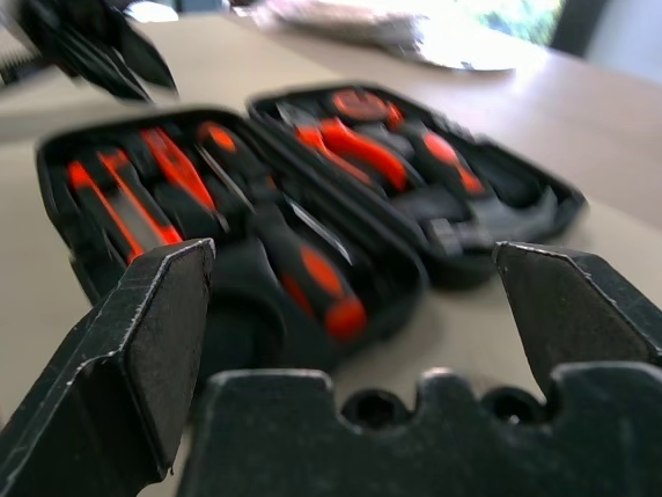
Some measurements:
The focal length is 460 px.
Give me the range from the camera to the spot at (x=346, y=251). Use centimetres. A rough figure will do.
It's about 24 cm away.
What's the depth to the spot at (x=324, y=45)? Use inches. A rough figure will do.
Somewhere near 24 in.
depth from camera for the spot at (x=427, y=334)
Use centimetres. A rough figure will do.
22 cm or so.
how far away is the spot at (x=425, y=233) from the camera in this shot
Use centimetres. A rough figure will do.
Roughly 25 cm from the viewpoint.
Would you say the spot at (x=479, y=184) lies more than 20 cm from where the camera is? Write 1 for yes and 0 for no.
1
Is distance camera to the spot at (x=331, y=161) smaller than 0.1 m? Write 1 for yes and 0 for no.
0
